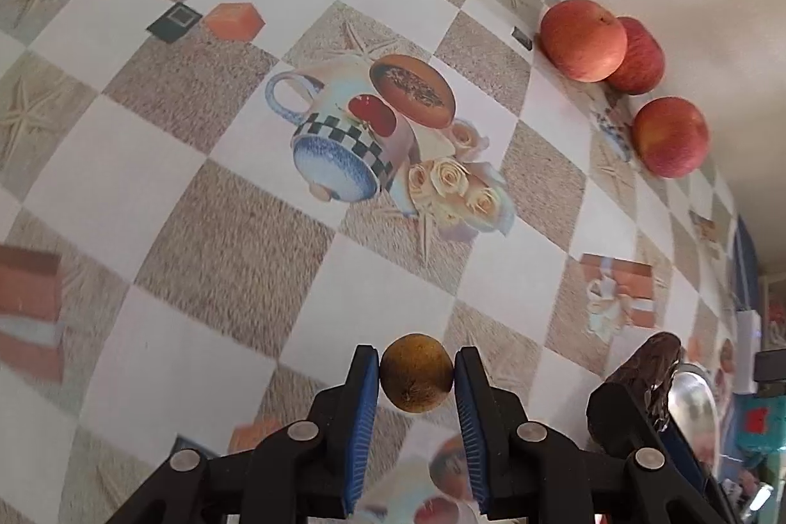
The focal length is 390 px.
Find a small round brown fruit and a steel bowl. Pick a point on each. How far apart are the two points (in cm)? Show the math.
Small round brown fruit: at (417, 370), depth ≈ 11.4 cm
Steel bowl: at (691, 399), depth ≈ 26.1 cm
Offset in the image plane ≈ 25.9 cm
Depth offset = 26.1 - 11.4 = 14.7 cm
Straight-line distance = √(offset in the image plane² + depth offset²) = √(25.9² + 14.7²) = 29.8 cm
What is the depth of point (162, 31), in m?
0.14
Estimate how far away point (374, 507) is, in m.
0.14
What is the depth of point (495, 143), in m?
0.22
